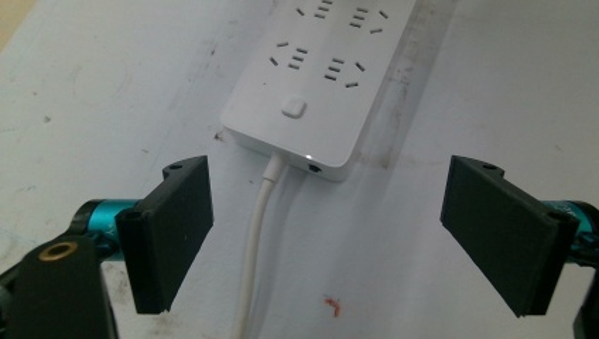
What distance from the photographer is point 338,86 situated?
0.614ft

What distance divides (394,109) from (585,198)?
120 millimetres

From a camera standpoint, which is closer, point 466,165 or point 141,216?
point 141,216

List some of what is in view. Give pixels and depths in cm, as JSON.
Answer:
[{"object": "power strip", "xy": [318, 78], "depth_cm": 19.1}]

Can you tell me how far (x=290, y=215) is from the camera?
19.7 centimetres

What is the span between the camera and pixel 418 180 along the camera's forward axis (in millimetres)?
192

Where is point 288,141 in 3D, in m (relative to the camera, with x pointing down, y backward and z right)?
(-0.016, -0.180, -0.006)

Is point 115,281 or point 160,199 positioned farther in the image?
point 115,281

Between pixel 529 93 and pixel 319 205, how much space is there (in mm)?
155

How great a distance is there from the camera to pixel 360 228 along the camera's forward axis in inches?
7.42

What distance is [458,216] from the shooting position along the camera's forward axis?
0.335ft

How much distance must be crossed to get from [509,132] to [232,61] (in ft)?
0.661

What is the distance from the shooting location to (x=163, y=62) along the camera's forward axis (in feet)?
0.825

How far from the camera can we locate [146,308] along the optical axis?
0.244ft

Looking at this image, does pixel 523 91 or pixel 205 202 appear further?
pixel 523 91

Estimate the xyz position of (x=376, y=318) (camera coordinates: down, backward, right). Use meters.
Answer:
(0.084, -0.172, 0.043)

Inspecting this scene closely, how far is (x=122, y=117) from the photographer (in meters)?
0.241

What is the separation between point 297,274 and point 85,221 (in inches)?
5.16
